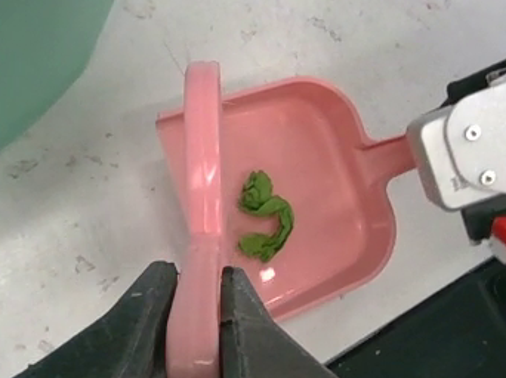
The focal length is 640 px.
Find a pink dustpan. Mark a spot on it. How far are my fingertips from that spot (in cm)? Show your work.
Where the fingertips would meet: at (200, 277), depth ≈ 14.9 cm
Pink dustpan: at (293, 133), depth ≈ 45.9 cm
Ahead = object depth − fingertip depth = 45.9 − 14.9 = 31.0 cm
Right of the fingertips ≈ 5.6 cm
Down from the fingertips ≈ -6.7 cm
Distance = √(ahead² + right² + down²) = √(31.0² + 5.6² + (-6.7)²) = 32.2 cm
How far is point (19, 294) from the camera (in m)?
0.426
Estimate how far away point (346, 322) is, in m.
0.491
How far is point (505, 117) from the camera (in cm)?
25.8
